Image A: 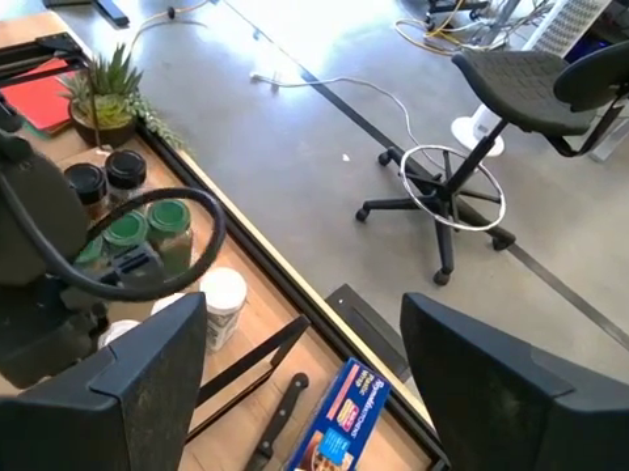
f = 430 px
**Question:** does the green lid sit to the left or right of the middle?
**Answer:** Left

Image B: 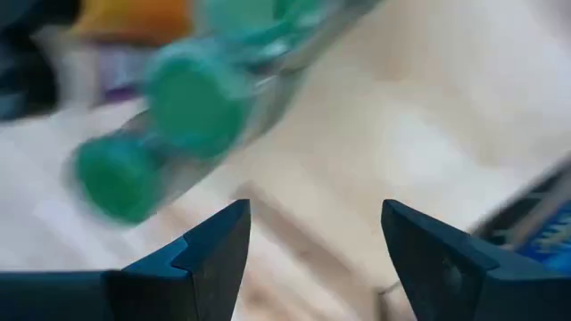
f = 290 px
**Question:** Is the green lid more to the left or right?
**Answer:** Left

